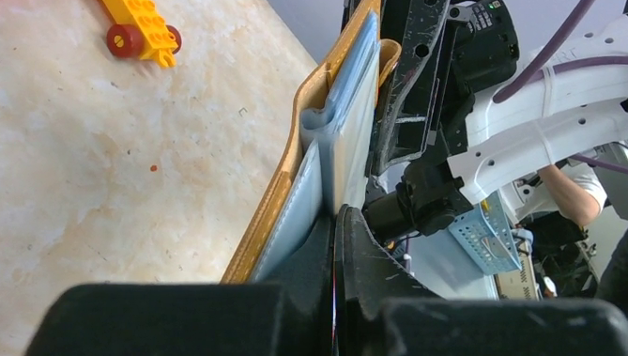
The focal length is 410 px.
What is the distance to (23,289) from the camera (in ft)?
0.74

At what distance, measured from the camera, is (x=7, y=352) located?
21.1 centimetres

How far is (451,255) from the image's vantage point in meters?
0.82

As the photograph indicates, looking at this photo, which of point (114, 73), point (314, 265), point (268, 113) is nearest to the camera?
point (314, 265)

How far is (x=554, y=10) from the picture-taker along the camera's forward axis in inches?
25.17

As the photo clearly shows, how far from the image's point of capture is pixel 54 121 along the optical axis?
0.917ft

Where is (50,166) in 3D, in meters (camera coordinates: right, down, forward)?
(-0.165, -0.007, 0.265)

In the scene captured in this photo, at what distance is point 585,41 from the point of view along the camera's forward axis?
350 millimetres

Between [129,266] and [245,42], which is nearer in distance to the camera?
[129,266]

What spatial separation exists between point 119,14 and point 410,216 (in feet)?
1.26

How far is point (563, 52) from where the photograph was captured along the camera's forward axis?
351mm

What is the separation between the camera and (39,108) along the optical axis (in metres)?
0.28

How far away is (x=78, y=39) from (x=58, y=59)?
3.1 centimetres

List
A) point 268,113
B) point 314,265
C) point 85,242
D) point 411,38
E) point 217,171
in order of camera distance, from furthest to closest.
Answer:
point 268,113 > point 217,171 > point 85,242 > point 411,38 > point 314,265

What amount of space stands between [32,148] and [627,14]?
501 millimetres

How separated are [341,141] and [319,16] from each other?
0.65 metres

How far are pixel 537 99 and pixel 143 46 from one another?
0.35 meters

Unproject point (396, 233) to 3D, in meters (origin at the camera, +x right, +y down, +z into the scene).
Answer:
(0.112, 0.074, 0.544)

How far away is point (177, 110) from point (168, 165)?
0.209 feet

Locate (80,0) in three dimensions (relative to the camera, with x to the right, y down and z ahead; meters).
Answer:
(-0.192, -0.146, 0.339)

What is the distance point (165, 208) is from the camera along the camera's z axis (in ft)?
1.05

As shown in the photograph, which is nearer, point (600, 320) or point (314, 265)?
point (600, 320)
